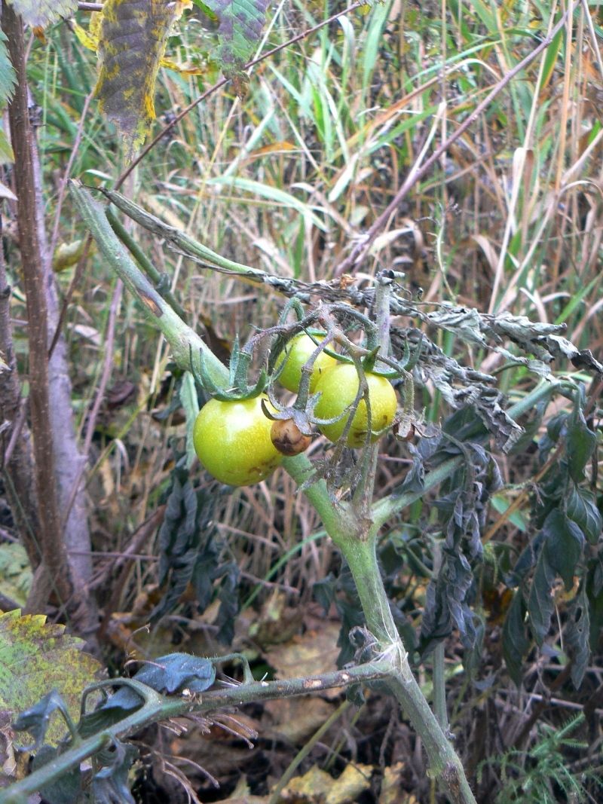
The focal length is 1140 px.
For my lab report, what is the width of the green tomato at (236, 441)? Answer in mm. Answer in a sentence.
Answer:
A grasp on the green tomato at (236, 441) requires a jaw opening of about 37mm.
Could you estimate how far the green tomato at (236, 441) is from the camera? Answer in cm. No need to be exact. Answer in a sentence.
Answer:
The distance between the lens and the green tomato at (236, 441) is 44cm.
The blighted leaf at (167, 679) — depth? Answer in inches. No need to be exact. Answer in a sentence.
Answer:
In camera coordinates, the blighted leaf at (167, 679) has a depth of 17in.
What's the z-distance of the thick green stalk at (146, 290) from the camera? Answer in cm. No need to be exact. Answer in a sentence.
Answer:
The thick green stalk at (146, 290) appears at a camera distance of 50cm.
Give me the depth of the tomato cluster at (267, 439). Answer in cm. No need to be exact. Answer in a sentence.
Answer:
Seen from the camera, the tomato cluster at (267, 439) lies at a depth of 45cm.
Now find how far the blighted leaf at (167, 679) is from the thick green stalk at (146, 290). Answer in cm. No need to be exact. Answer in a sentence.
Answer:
Going straight from the thick green stalk at (146, 290) to the blighted leaf at (167, 679) covers 17cm.
